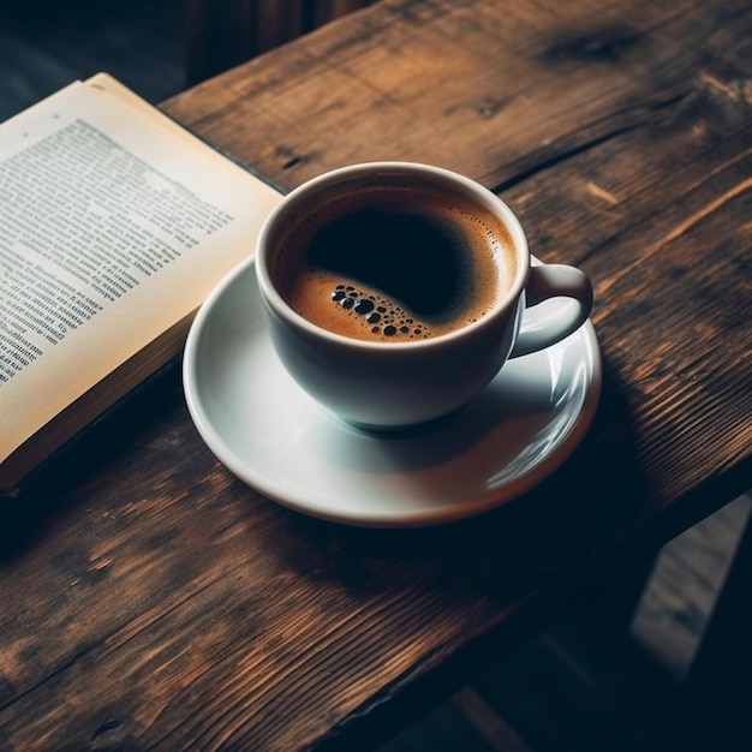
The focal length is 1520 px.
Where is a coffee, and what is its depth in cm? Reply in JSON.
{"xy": [395, 264], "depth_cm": 52.6}
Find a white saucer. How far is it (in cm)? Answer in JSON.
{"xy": [381, 463], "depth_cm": 50.7}
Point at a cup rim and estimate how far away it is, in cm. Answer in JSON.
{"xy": [388, 168], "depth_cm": 53.2}
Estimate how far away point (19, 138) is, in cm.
62.3
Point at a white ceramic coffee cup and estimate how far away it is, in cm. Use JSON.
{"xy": [412, 362], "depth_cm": 47.4}
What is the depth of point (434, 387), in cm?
48.6
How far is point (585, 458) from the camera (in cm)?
52.1
